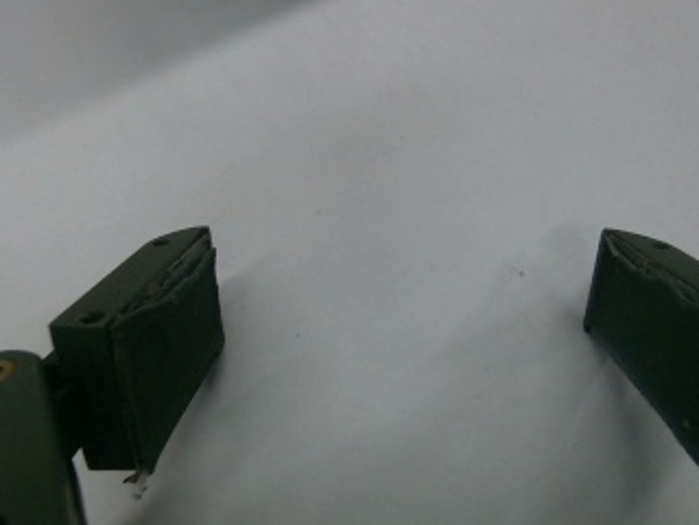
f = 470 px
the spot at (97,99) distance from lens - 5.1 inches.
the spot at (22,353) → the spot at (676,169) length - 5.6 inches.
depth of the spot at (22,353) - 2.5 inches.
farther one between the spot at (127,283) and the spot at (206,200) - The spot at (206,200).
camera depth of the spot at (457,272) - 4.1 inches.
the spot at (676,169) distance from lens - 4.6 inches.
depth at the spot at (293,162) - 4.7 inches.
